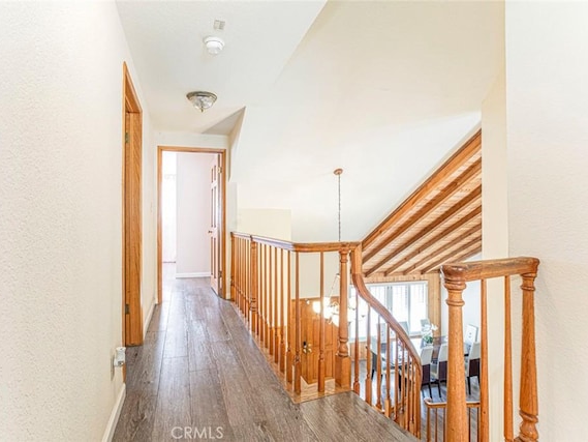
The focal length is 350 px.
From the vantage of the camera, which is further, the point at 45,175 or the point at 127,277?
the point at 127,277

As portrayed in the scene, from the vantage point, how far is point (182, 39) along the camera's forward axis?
7.17 ft

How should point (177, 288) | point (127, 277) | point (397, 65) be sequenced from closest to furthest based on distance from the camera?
1. point (127, 277)
2. point (397, 65)
3. point (177, 288)

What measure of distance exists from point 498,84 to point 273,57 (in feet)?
7.60

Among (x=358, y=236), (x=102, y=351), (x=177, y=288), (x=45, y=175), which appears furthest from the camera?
(x=358, y=236)

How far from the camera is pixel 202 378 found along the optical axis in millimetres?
2246

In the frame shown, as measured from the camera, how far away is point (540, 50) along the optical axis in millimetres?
1234

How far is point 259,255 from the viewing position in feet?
10.7

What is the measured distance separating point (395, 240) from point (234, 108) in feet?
15.5

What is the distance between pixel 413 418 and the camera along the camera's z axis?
2940 mm

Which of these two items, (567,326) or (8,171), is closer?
(8,171)

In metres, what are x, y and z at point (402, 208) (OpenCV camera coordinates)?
(1.83, -0.21, 6.04)

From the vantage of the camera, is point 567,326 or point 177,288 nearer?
point 567,326

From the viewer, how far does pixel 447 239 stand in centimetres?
753

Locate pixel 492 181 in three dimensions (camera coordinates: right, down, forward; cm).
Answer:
(181, -36, 329)

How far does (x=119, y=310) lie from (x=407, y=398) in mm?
2277

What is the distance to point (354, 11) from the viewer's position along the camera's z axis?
2.62m

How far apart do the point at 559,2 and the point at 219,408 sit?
225cm

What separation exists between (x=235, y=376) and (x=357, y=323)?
0.86 m

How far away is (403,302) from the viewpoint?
979 centimetres

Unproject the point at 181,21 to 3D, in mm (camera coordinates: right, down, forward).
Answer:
(-636, -1124, 1980)

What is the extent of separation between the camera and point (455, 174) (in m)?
5.21

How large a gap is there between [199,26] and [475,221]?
6.15 m
